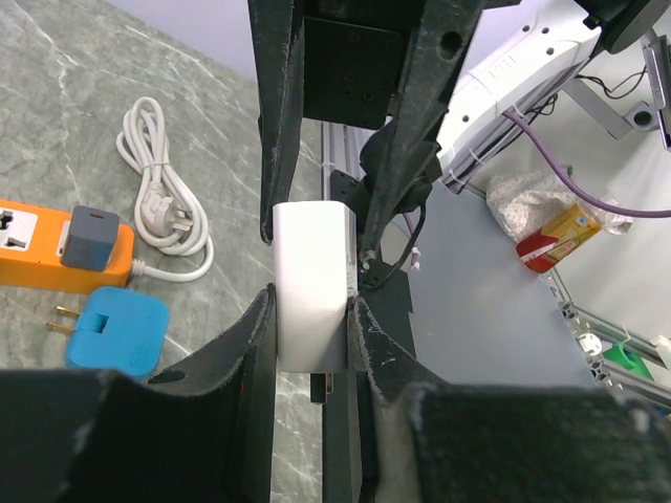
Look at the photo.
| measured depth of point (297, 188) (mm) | 536 |
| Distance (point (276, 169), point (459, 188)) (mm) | 720 |
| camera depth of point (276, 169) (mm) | 148 |
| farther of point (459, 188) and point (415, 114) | point (459, 188) |
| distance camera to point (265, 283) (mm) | 404 |
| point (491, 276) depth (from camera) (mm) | 675 |
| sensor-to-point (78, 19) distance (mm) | 509 |
